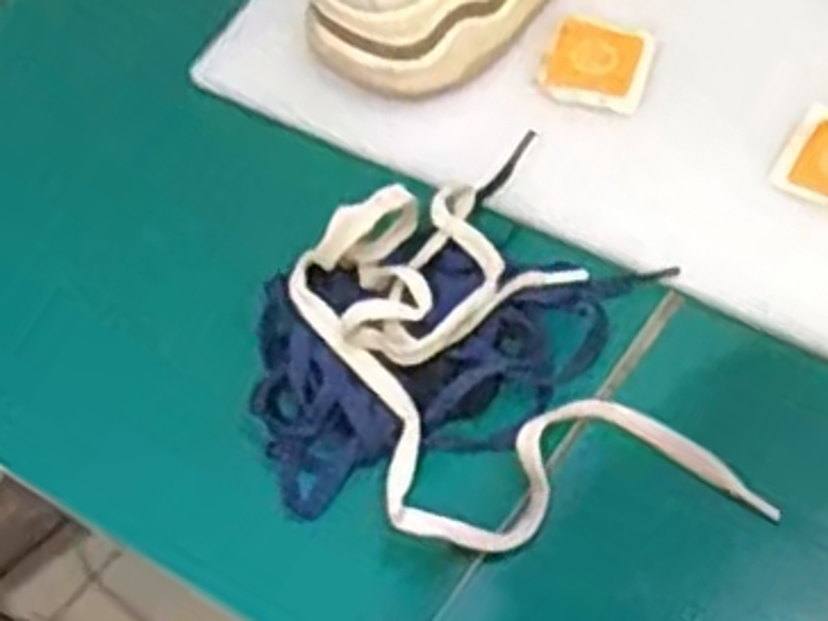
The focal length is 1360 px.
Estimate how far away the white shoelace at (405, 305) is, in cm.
52.6
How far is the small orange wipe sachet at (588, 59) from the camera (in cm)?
61.1
